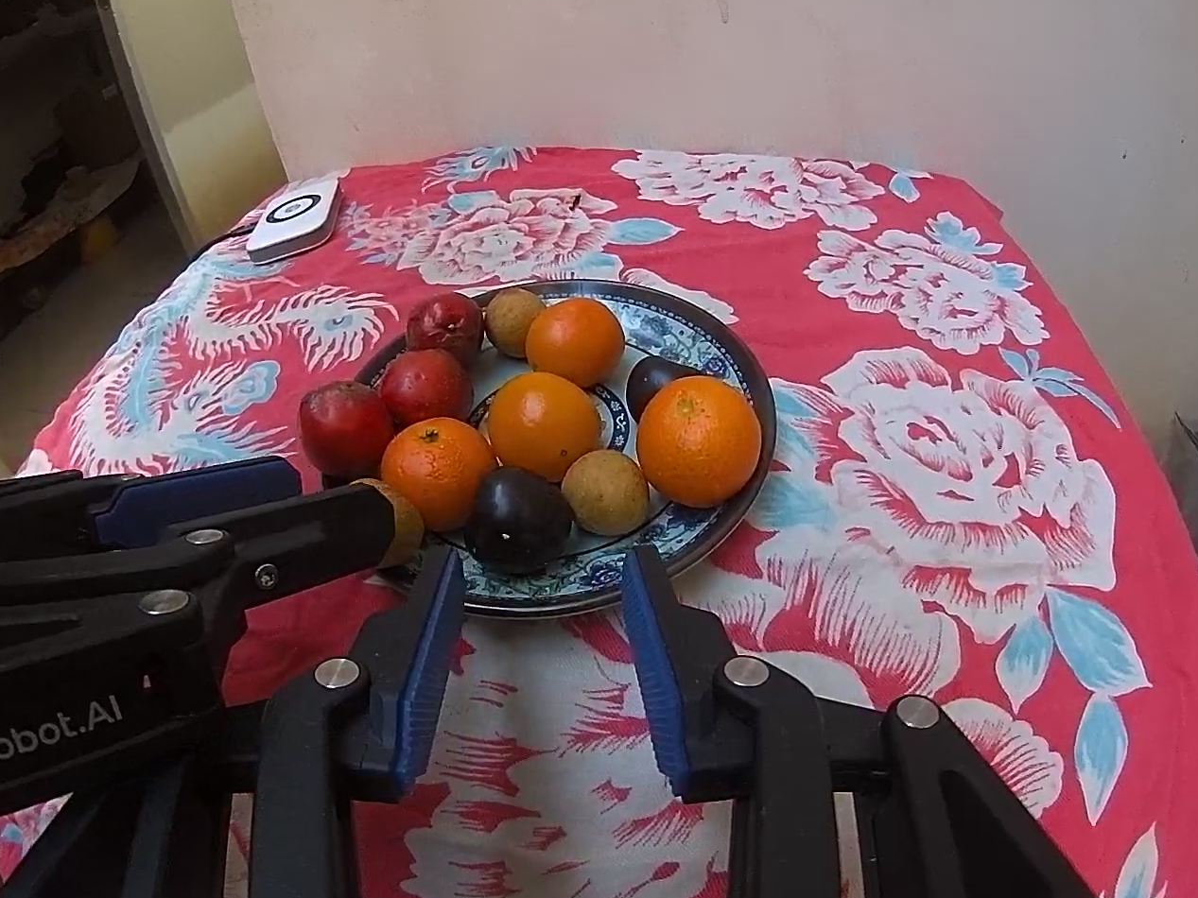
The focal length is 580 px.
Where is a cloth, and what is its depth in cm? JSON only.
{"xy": [962, 530], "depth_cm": 14.3}
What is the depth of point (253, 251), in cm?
33.0
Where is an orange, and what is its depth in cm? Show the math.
Location: (699, 428)
Endpoints: (653, 486), (744, 396)
Apparent size = √((744 − 653)² + (486 − 396)²) = 128 px
Physical size ≈ 3.4 cm
Depth = focal length × physical size / apparent size = 580 × 3.4 / 128 = 15.4 cm
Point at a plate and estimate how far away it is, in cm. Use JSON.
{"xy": [657, 321], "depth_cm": 22.0}
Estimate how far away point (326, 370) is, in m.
0.24
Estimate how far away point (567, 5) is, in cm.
31.7
